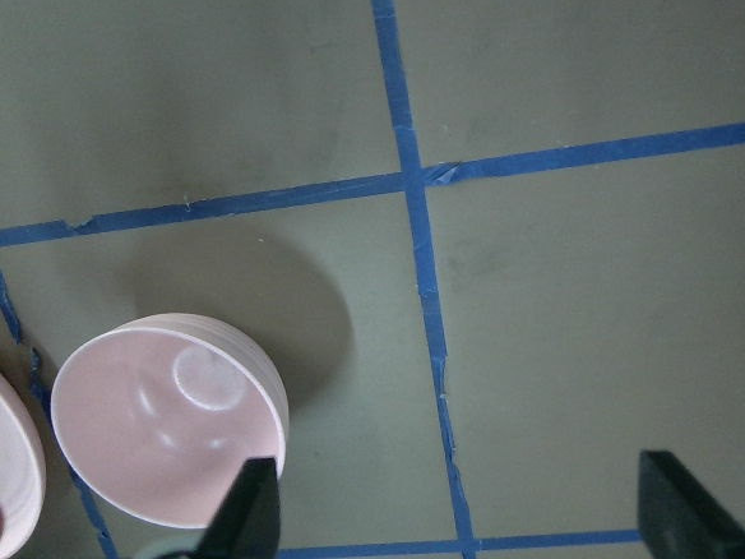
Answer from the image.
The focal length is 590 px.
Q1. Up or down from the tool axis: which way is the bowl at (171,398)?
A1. down

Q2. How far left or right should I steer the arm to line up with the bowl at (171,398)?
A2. left by 15.3 cm

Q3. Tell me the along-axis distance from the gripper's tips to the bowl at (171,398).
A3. 17.8 cm

